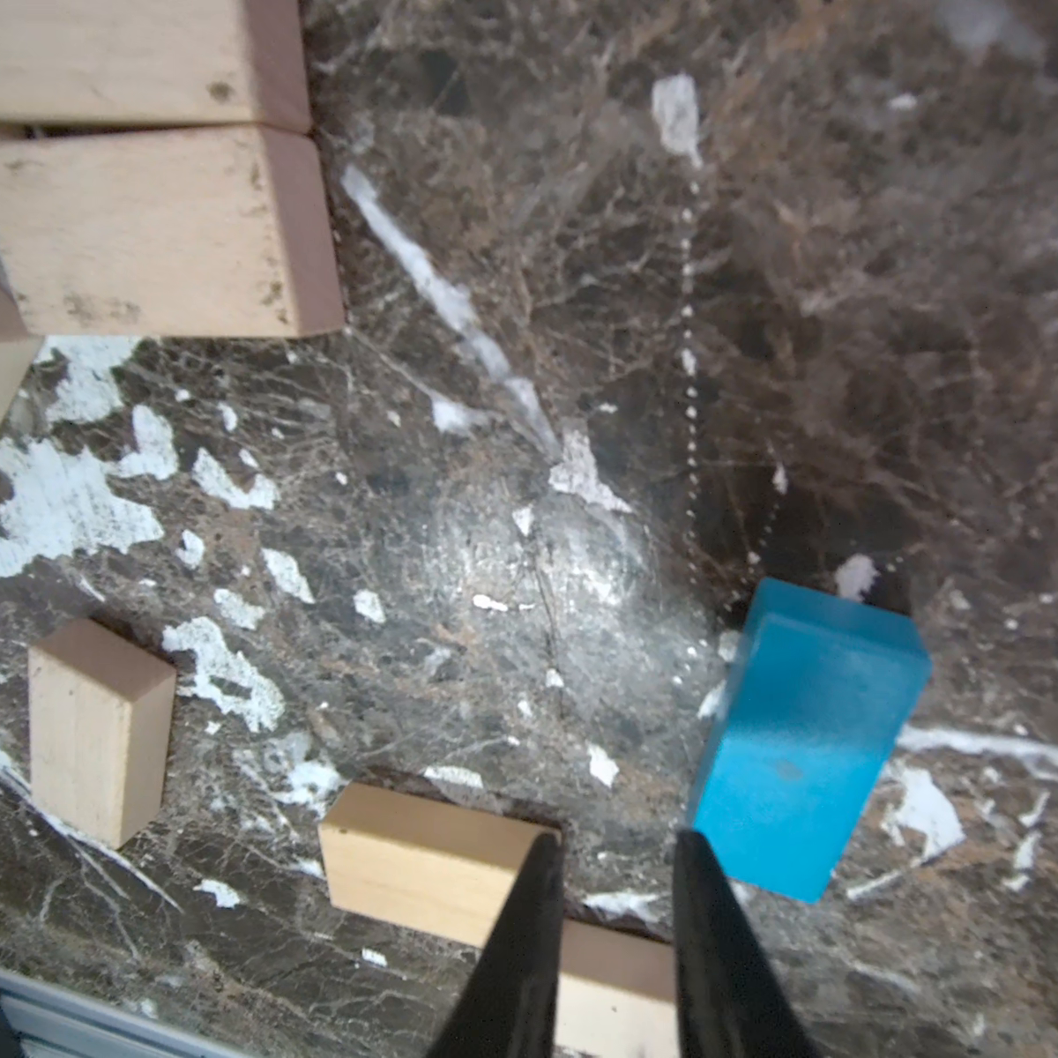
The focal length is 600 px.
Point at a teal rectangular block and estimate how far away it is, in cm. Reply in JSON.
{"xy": [828, 677], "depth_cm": 10.5}
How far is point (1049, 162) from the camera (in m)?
0.085
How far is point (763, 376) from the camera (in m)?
0.103
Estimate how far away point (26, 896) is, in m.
0.225
